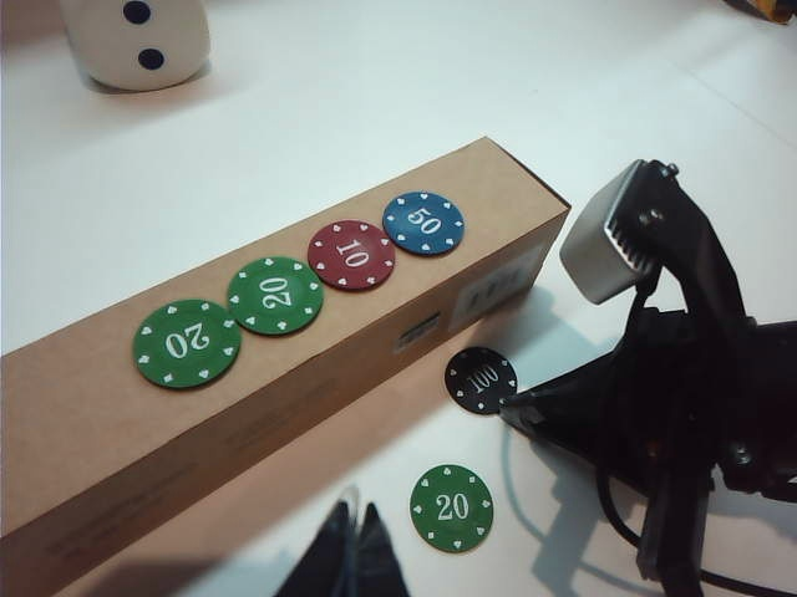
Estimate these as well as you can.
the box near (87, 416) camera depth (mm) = 199
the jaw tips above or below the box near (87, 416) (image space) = below
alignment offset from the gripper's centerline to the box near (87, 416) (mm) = left by 104 and down by 53
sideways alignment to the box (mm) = left by 104
